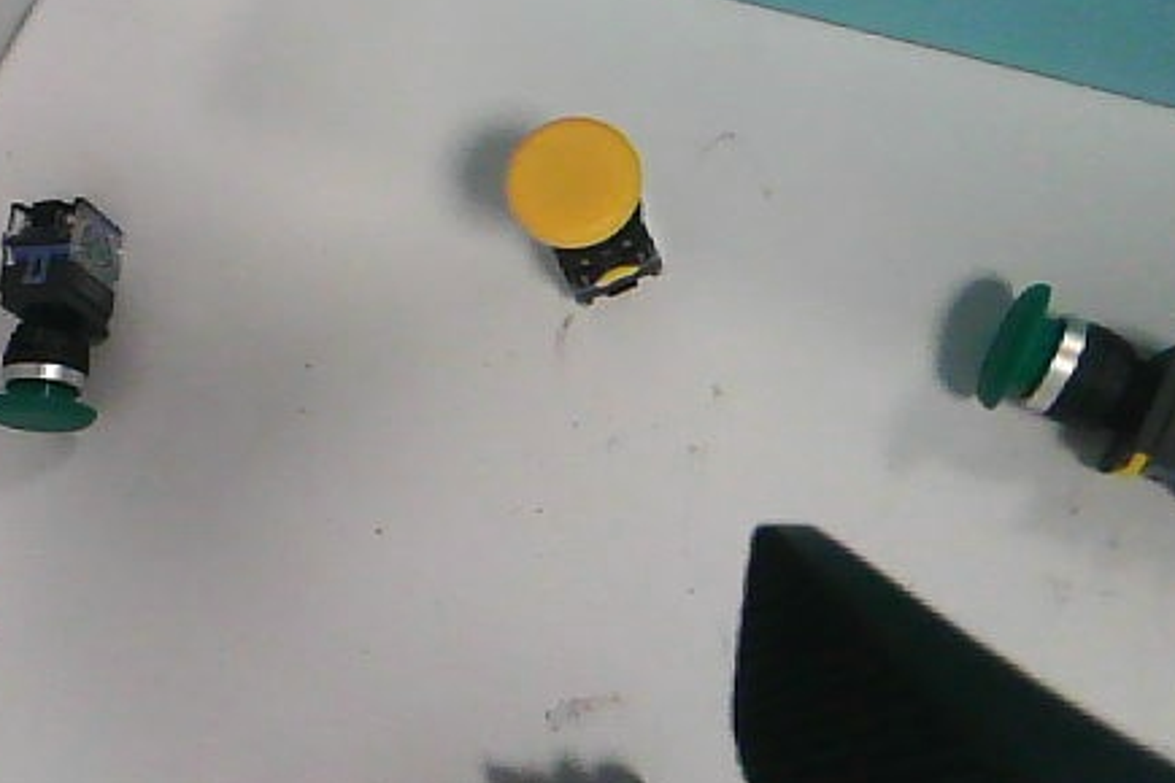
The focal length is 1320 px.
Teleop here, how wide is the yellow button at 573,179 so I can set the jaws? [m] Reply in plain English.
About 0.037 meters, judging by the image.
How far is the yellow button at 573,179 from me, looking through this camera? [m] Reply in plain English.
It's roughly 0.371 meters from the lens.
